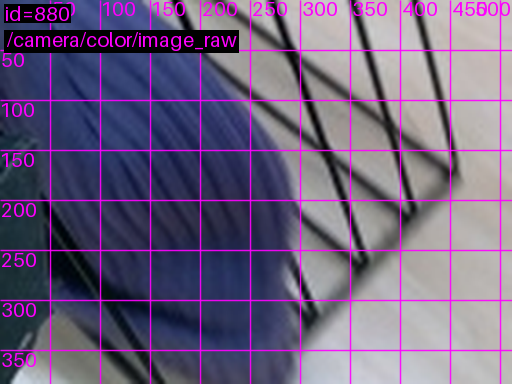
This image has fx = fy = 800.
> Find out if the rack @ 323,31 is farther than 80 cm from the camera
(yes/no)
No
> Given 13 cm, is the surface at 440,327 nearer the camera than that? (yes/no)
No
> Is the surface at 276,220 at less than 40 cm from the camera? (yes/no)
Yes
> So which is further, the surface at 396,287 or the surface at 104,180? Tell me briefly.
The surface at 396,287 is more distant.
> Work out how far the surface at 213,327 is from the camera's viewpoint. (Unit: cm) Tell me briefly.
Close to 27.3 cm.
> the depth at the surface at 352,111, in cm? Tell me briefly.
Approximately 36.4 cm.
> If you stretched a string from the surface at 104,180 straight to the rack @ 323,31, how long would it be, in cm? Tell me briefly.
Around 20.1 cm, point to point.
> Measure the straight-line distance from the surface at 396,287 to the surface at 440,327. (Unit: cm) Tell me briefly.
roughly 2.3 cm
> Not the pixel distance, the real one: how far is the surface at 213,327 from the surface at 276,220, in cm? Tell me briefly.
roughly 5.5 cm
